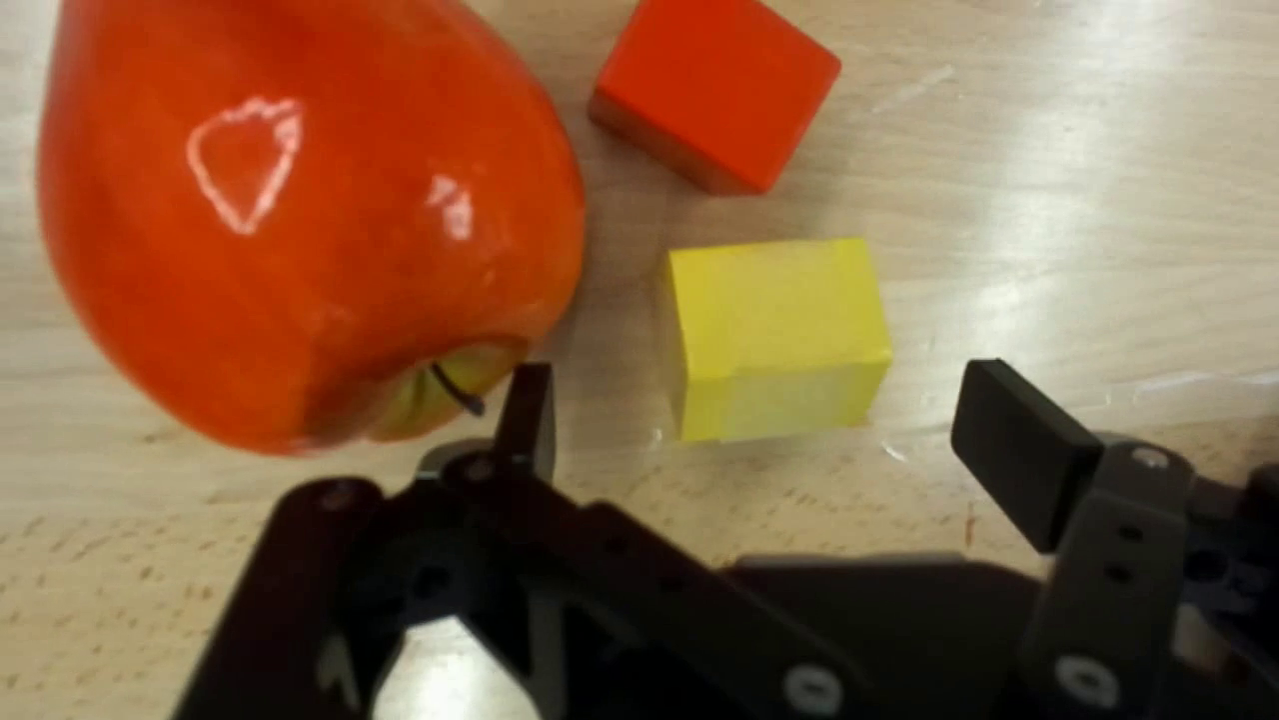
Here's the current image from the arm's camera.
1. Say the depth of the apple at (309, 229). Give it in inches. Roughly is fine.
4 in
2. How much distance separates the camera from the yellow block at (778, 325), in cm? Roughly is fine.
14 cm
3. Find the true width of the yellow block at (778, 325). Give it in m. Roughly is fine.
0.04 m
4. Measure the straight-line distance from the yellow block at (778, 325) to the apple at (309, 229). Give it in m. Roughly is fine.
0.08 m
